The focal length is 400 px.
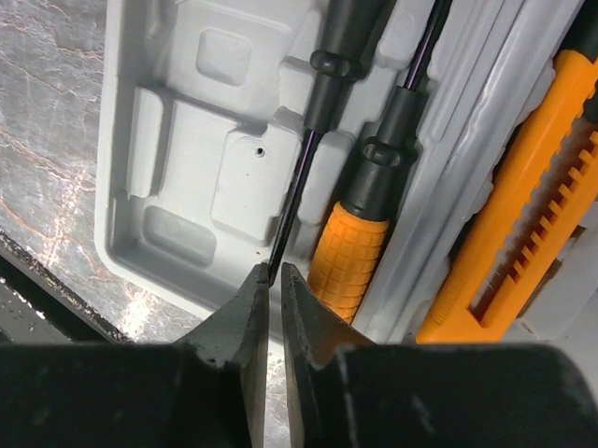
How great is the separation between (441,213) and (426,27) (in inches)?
2.08

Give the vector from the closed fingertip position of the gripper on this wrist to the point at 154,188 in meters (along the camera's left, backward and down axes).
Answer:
(0.051, -0.013, -0.032)

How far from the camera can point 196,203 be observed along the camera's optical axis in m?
0.165

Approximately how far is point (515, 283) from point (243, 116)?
107mm

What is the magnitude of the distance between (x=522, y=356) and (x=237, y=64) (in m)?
0.136

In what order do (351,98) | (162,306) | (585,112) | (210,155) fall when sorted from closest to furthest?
(585,112) < (351,98) < (210,155) < (162,306)

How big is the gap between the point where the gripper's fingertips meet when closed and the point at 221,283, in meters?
0.037

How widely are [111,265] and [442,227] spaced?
0.444 ft

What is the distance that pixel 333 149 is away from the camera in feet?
0.433

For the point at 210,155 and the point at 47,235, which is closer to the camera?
the point at 210,155

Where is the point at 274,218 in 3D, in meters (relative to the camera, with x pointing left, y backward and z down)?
(0.009, -0.149, -0.002)

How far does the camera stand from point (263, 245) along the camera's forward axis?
0.512 ft

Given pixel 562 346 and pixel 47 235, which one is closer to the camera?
pixel 562 346

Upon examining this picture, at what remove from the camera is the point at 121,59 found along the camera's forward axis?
136mm

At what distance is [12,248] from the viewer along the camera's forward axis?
0.760 feet

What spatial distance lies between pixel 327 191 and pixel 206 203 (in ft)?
0.178

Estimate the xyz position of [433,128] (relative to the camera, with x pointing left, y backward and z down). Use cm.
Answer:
(-3.8, -11.8, -2.7)

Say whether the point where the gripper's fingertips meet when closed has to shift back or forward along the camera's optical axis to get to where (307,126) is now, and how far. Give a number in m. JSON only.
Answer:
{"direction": "back", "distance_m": 0.019}

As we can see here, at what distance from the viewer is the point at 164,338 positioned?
214mm

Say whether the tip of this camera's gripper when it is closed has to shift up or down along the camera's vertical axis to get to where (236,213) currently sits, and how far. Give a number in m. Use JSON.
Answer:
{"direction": "up", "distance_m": 0.022}

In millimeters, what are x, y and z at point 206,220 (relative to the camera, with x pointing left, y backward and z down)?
(39, -167, -1)

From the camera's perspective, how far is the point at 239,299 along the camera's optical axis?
0.105 meters

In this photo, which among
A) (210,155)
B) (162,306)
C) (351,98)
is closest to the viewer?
(351,98)

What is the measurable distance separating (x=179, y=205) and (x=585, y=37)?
0.464 ft

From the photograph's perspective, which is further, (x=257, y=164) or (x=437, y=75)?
(x=257, y=164)

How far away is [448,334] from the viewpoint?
13.4 cm

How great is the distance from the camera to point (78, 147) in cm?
18.7
